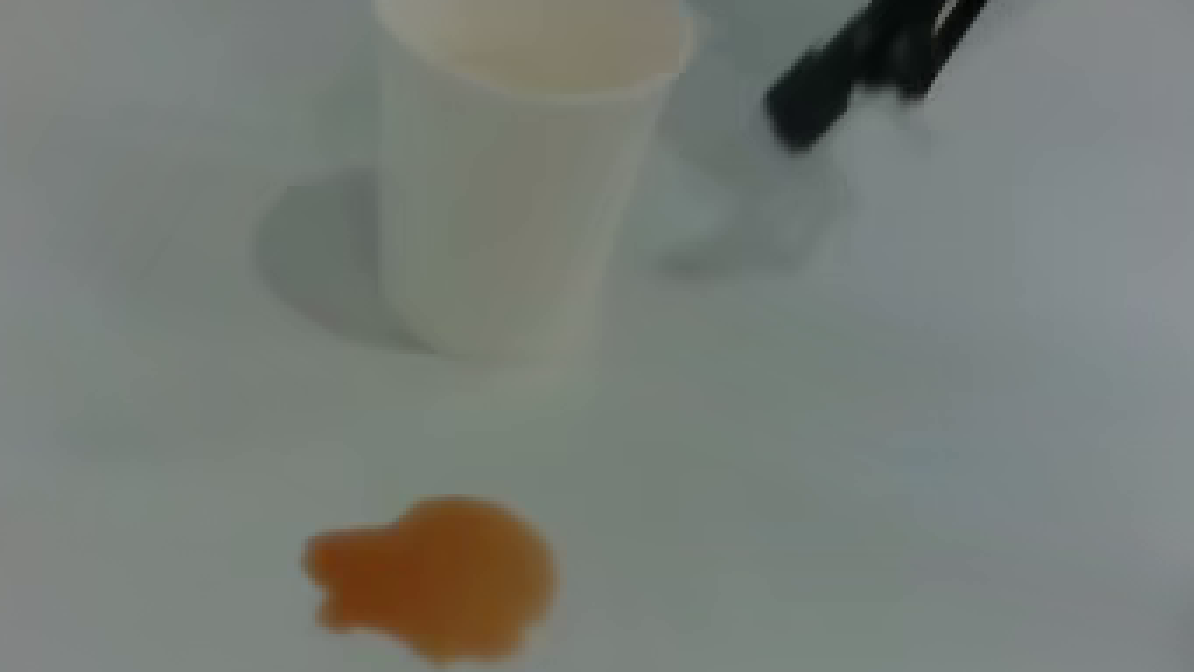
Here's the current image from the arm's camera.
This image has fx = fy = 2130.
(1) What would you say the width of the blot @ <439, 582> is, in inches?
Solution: ~2.1 in.
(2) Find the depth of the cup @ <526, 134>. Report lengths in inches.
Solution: ~17.7 in.
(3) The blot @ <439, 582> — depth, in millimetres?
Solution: ~453 mm.
